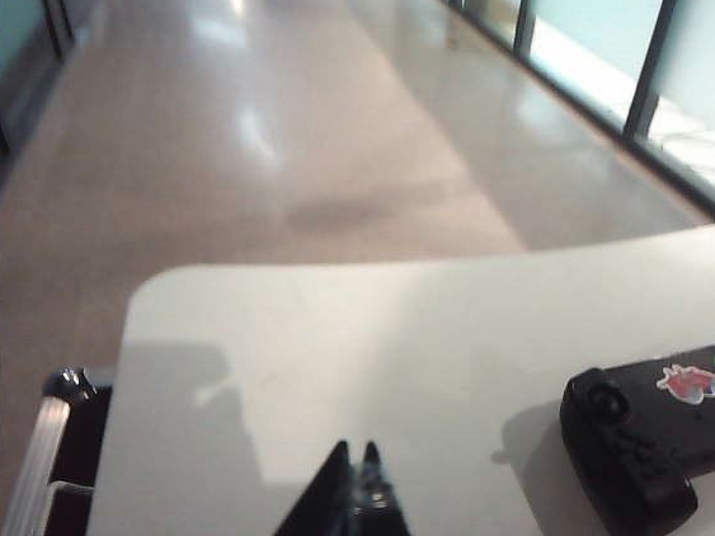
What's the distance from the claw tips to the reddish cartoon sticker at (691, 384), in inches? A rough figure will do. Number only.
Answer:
15
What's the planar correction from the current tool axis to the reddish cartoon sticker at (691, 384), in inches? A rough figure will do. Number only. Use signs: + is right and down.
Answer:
(8, 9)
